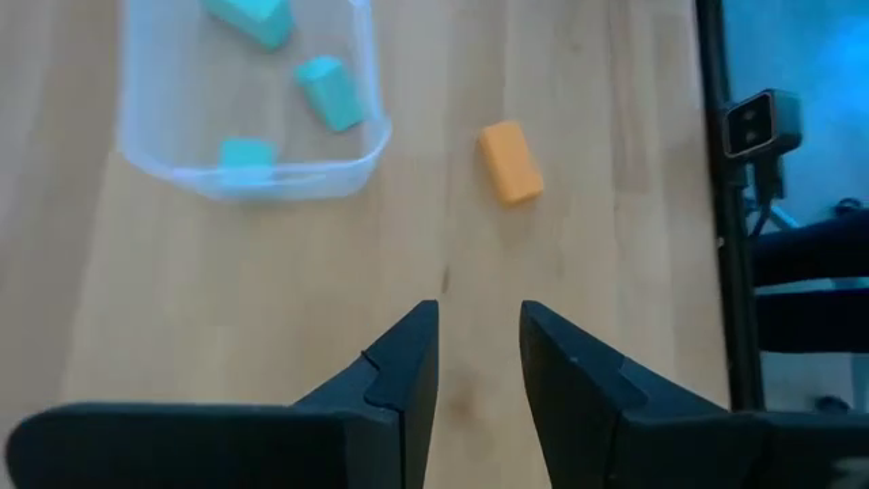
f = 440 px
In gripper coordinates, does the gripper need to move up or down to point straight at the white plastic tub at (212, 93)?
Up.
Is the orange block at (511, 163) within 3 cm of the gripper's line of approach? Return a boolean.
False
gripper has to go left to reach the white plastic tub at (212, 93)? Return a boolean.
True
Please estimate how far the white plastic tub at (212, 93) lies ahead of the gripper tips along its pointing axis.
9.6 in.
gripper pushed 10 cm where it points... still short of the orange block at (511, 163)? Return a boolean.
True
